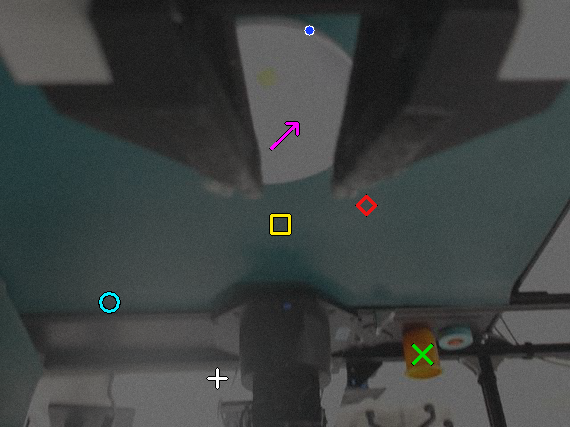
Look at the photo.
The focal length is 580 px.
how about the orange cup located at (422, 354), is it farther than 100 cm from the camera No.
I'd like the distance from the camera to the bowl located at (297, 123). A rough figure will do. The bowl located at (297, 123) sits about 47 cm away.
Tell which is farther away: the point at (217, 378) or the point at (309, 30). The point at (217, 378) is further away.
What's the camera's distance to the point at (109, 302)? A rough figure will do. Somewhere near 80 cm.
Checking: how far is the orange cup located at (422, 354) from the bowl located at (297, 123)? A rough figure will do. About 52 cm apart.
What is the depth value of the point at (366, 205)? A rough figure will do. It's about 62 cm away.
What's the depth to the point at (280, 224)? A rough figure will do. I'd say 65 cm.
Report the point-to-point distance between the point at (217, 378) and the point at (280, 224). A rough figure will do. Somewhere around 46 cm.
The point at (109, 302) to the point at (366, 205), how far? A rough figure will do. Approximately 40 cm.
